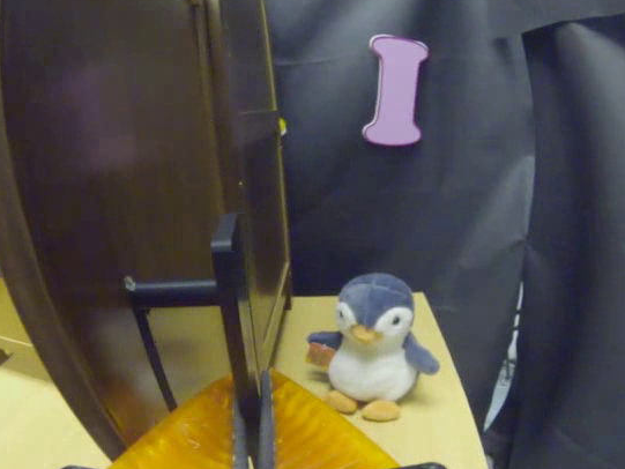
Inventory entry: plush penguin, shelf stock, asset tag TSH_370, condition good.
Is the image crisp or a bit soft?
It's a bit soft, with fine detail looking slightly blurred.
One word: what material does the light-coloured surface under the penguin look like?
Wood
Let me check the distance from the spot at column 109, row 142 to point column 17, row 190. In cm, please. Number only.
5.8
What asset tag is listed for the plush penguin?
The asset tag is TSH_370.
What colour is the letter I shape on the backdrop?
It's a pinkish purple.
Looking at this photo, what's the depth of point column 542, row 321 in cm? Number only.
74.4
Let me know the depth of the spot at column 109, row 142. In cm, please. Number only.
12.5
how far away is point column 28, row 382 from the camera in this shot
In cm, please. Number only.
47.1
